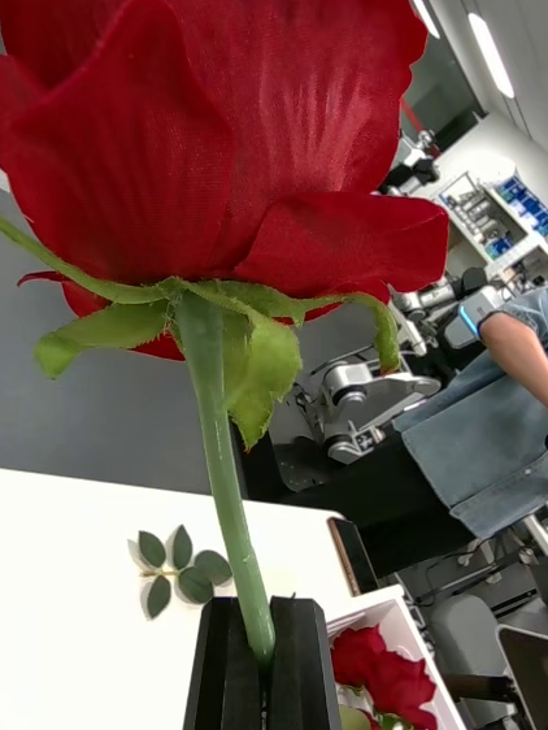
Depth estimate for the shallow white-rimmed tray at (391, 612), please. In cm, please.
About 70.2 cm.
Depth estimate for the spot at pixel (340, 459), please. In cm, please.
About 230.9 cm.
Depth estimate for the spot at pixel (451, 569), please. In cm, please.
About 313.8 cm.
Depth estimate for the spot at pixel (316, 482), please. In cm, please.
About 220.0 cm.
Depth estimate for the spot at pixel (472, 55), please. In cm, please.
About 544.8 cm.
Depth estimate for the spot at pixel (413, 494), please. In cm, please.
About 113.9 cm.
